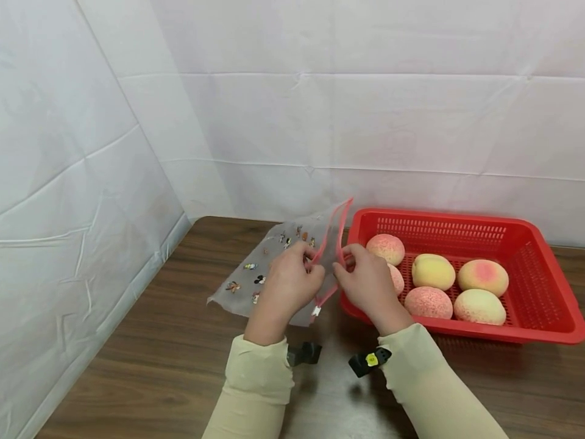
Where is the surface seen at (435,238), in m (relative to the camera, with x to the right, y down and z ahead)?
(0.297, 0.044, 0.608)

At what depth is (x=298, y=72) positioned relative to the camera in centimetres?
50.0

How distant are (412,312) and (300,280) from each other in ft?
0.75

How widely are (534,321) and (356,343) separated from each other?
0.983 feet

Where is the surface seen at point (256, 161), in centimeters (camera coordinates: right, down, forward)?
(-7.2, -13.3, 64.3)

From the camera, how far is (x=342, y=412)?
1.451 feet

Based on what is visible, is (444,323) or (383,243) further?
(383,243)

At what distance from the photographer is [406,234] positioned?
0.61m

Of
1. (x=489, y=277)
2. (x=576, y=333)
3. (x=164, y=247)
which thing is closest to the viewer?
(x=576, y=333)

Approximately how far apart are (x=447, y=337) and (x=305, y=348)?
27.2 centimetres

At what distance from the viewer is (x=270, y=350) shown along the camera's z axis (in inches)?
14.05

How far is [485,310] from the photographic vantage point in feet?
1.51

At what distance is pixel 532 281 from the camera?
49.6cm

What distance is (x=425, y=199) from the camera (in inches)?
25.10

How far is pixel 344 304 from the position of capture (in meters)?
0.46

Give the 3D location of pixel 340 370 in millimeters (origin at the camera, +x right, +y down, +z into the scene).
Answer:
(79, 273, 488)

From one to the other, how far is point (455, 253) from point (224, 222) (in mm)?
551

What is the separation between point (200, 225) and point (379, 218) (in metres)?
0.45

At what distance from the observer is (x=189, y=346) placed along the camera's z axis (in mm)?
542

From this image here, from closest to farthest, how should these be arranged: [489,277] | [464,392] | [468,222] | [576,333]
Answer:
[464,392], [576,333], [489,277], [468,222]

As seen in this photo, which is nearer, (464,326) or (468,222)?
(464,326)

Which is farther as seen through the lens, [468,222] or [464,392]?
[468,222]

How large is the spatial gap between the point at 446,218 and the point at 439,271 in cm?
12.7
